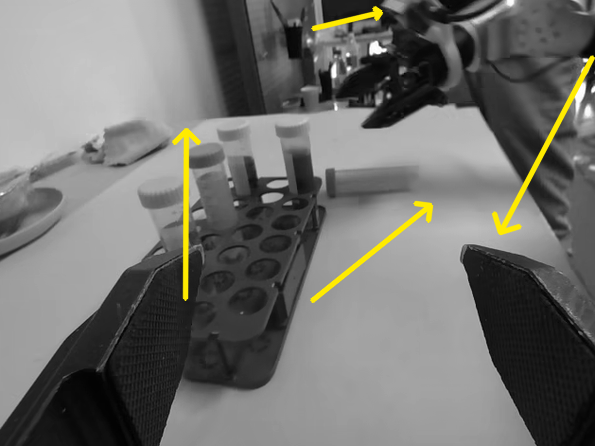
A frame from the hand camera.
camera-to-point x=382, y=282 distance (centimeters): 32
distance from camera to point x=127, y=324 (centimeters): 6
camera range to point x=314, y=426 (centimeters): 21
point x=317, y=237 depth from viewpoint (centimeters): 39
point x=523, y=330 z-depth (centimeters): 7
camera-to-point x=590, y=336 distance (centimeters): 6
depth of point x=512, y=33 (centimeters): 38
